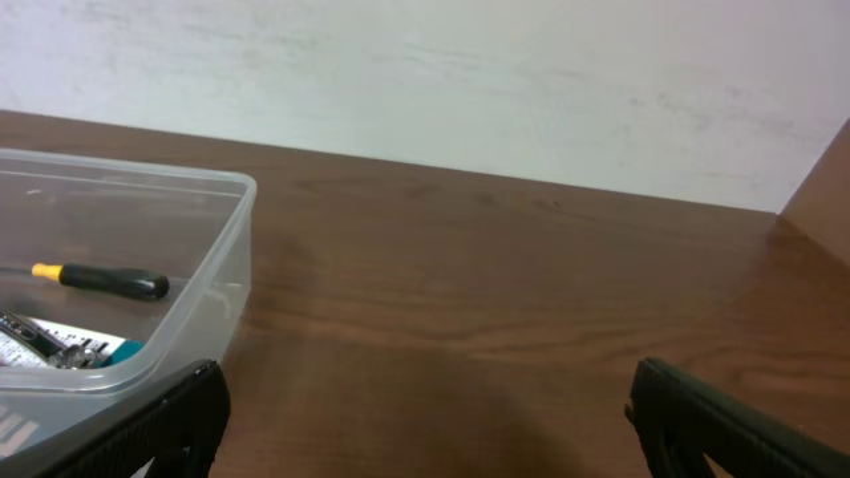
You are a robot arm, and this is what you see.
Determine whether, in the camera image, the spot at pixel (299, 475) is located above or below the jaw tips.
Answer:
Below.
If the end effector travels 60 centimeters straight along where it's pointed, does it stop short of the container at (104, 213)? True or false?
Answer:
False.
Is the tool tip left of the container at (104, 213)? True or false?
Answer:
False.
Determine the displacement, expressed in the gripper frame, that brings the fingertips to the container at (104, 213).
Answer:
24.0 centimeters to the left; 4.6 centimeters down; 22.6 centimeters forward.
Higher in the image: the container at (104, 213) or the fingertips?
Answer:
The container at (104, 213).
